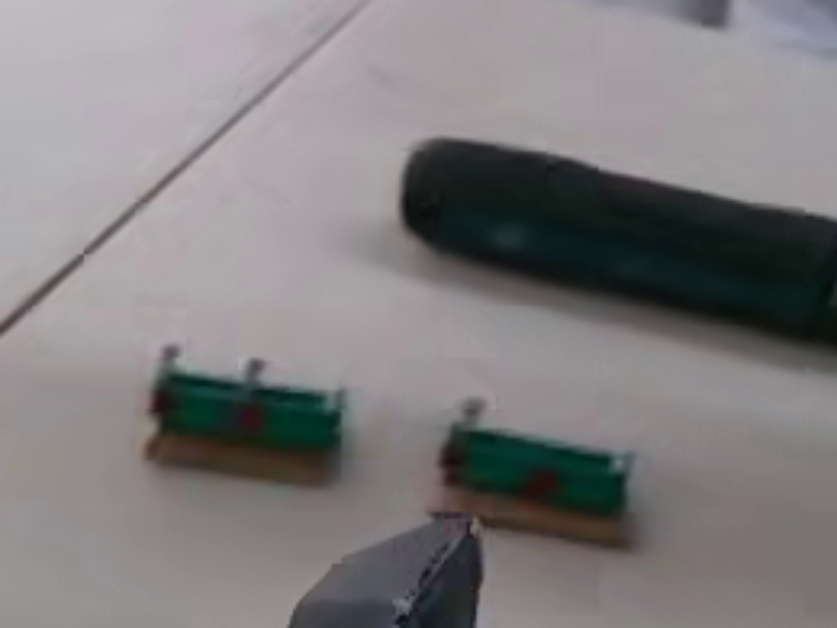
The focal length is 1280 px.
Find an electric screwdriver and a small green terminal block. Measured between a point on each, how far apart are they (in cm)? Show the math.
Electric screwdriver: at (545, 217), depth ≈ 39.6 cm
Small green terminal block: at (236, 426), depth ≈ 31.5 cm
Gap in the image plane ≈ 9.9 cm
Depth gap = 39.6 - 31.5 = 8.1 cm
Distance = √(gap in the image plane² + depth gap²) = √(9.9² + 8.1²) = 12.8 cm
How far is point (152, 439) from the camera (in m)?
0.319
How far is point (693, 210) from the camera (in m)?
0.400
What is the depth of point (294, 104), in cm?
49.2
